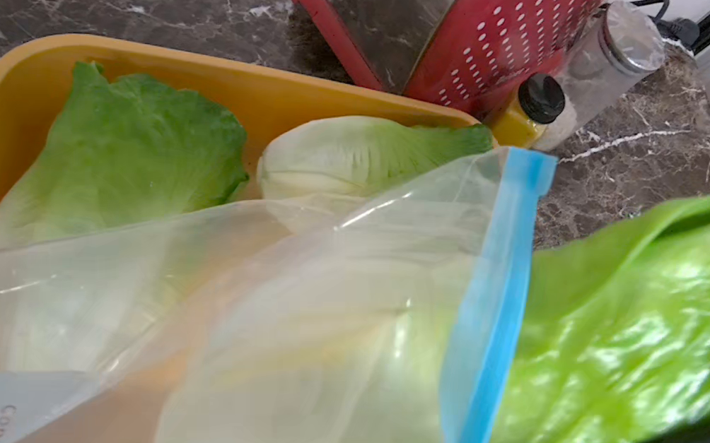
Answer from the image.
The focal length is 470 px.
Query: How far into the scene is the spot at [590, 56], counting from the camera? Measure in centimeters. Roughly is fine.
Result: Its depth is about 41 centimeters.
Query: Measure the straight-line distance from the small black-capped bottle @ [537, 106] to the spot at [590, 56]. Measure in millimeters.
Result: They're about 77 millimeters apart.
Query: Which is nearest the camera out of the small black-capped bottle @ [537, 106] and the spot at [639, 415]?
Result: The spot at [639, 415] is nearer the lens.
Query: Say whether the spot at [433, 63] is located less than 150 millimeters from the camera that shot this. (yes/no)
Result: no
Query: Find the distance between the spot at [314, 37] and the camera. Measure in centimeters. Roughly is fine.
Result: Maybe 48 centimeters.
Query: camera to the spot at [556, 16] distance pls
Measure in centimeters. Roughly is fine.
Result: Around 39 centimeters.
